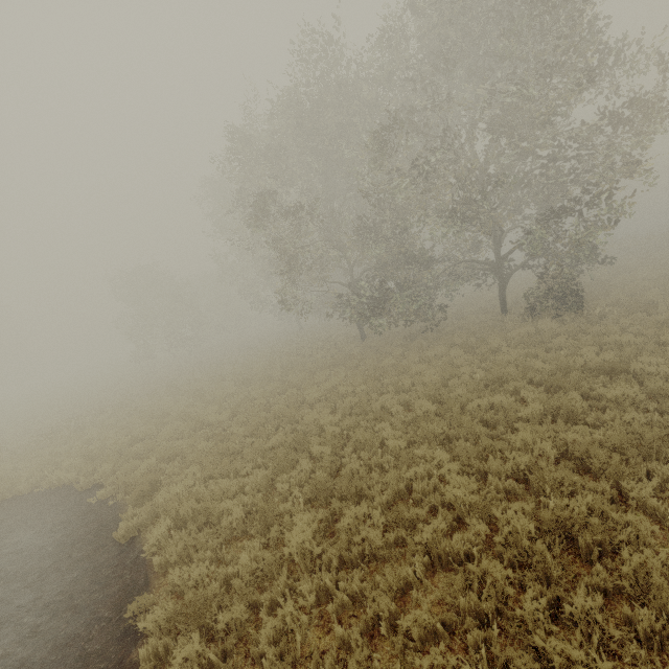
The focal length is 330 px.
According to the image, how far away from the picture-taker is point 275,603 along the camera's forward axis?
501 centimetres

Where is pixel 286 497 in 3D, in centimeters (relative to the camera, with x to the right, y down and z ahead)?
(-109, 372, 766)

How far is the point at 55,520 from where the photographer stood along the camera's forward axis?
31.7 ft

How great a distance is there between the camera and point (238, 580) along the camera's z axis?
5141mm

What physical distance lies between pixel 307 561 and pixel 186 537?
8.11ft

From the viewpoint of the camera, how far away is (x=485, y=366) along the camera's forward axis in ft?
40.6

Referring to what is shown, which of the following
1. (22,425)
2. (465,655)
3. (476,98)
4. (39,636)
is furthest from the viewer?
(22,425)

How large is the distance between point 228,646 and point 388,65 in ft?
67.0

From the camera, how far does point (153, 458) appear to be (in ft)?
35.1

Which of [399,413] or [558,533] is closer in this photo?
[558,533]

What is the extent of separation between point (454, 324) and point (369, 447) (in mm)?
13142

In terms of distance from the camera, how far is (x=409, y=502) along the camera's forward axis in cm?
659

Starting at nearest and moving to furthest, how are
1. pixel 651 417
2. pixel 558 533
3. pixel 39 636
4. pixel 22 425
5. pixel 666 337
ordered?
1. pixel 558 533
2. pixel 39 636
3. pixel 651 417
4. pixel 666 337
5. pixel 22 425

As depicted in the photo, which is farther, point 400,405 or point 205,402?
point 205,402

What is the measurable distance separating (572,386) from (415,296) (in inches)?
413

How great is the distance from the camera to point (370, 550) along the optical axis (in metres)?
5.37

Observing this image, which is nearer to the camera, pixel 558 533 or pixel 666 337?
pixel 558 533

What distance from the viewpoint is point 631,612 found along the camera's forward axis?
3.85m

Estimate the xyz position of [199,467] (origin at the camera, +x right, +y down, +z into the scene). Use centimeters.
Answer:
(-388, 382, 958)

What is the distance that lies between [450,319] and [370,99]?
13.4 meters

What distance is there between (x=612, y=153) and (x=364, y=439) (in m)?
15.5

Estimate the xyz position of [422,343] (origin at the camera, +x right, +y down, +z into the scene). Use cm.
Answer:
(454, 46, 1720)

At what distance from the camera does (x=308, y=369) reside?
59.2ft
